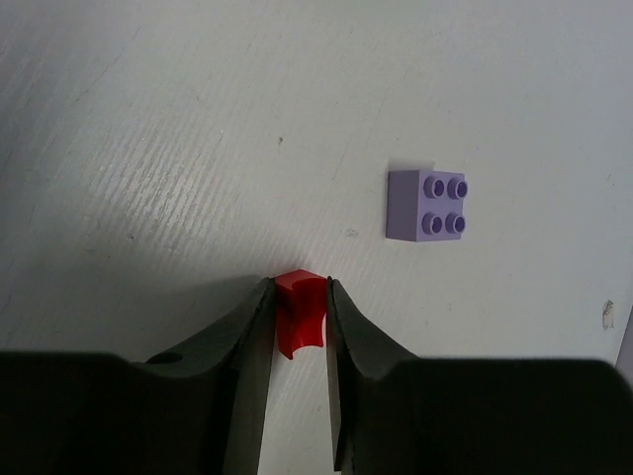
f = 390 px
1. Between the spot at (316,224) and the spot at (113,337), what's the distance? In centimeters, please.
approximately 8.4 cm
2. what depth is the spot at (316,224) at
In centimeters, please.
approximately 16.1 cm
3. What's the camera depth reading for the spot at (215,144)? In centimeters, please.
approximately 13.4 cm
4. What depth does the camera see the spot at (150,65) at? In centimeters, please.
approximately 12.0 cm
5. Distance from the spot at (215,144) to the spot at (150,65)? In centimeters, please.
approximately 3.0 cm
